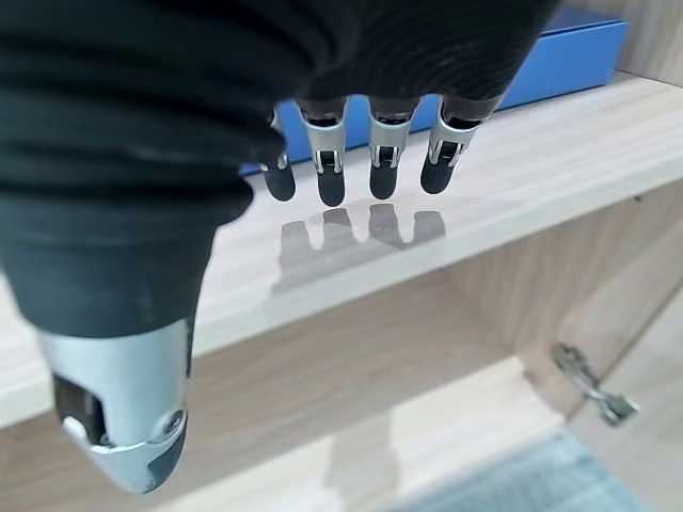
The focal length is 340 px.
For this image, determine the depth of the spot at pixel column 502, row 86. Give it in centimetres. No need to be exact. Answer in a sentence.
Measured from the camera, the spot at pixel column 502, row 86 is 6 cm away.
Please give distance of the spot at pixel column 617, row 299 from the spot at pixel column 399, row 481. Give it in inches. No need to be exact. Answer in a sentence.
From the spot at pixel column 617, row 299 to the spot at pixel column 399, row 481 it is 11 in.
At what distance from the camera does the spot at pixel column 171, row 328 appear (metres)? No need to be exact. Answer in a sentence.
Along the camera's viewing axis, the spot at pixel column 171, row 328 is 0.07 m out.
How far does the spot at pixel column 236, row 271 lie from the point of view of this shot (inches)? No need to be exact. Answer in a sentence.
From the viewpoint of this photo, the spot at pixel column 236, row 271 is 6 in away.
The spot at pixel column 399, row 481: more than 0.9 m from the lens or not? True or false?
false
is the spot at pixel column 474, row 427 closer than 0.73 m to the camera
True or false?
true
